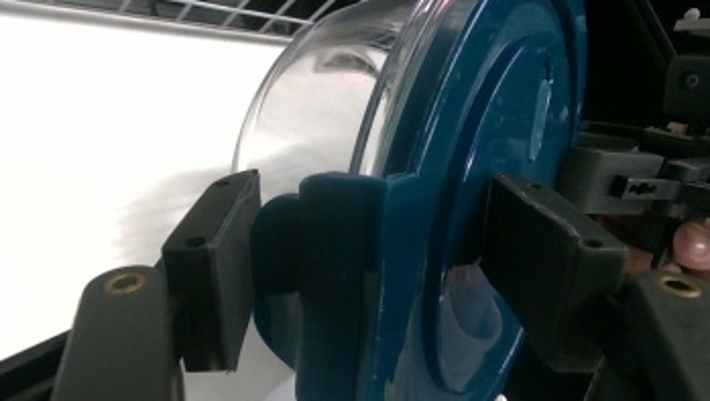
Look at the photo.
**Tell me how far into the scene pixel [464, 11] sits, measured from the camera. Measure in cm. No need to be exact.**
9 centimeters

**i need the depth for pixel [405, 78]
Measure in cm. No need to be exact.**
9 centimeters

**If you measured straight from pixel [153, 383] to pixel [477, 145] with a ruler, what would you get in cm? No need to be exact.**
8 centimeters

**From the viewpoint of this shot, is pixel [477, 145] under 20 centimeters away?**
yes

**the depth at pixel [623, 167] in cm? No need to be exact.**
17 centimeters

